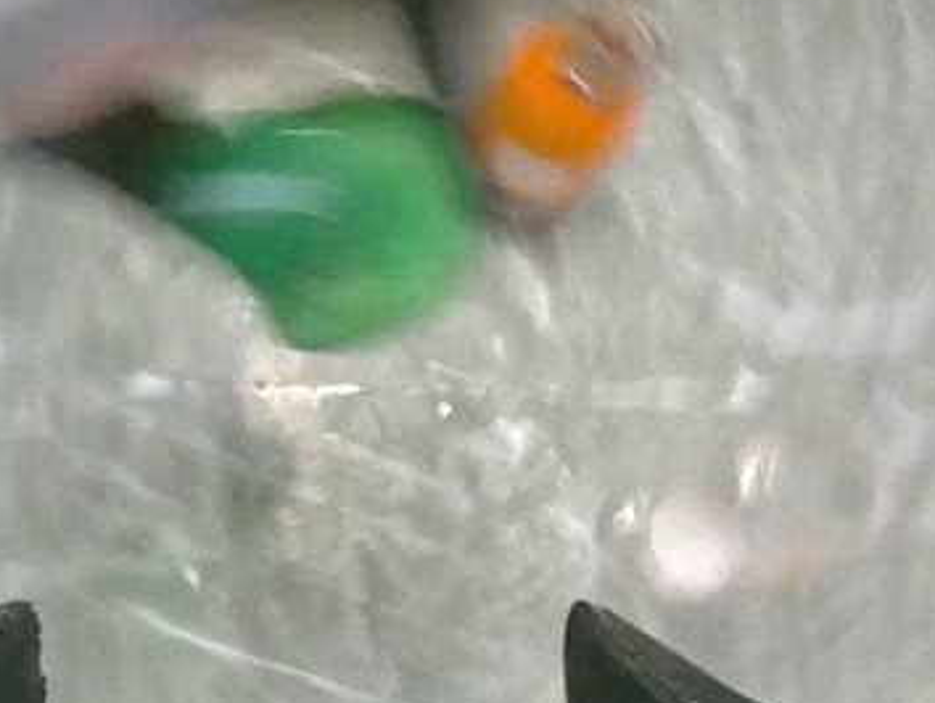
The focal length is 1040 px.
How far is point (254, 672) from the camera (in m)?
0.456
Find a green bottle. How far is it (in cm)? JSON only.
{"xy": [344, 204], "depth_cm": 19.1}
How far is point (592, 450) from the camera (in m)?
0.511
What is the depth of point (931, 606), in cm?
54.1
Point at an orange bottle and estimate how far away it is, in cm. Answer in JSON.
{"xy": [555, 117], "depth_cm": 44.1}
